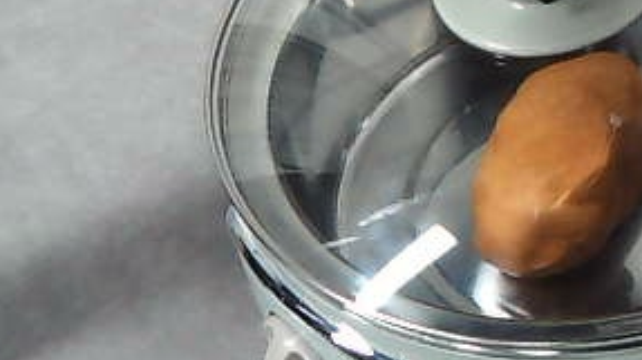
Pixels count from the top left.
### Is the potato near (x=569, y=162) small enough across to fit a 1 in opening? (yes/no)
no

### Can u tell how long the potato near (x=569, y=162) is
I need it in inches.
3.5

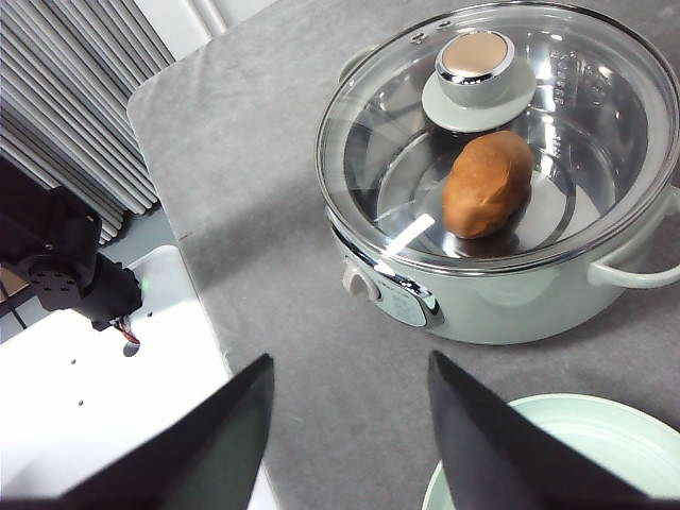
### Is the orange-brown potato near (x=487, y=184) small enough across to fit a 1.1 in opening? (yes/no)
no

### Can u tell how long the orange-brown potato near (x=487, y=184) is
I need it in inches.
3.5

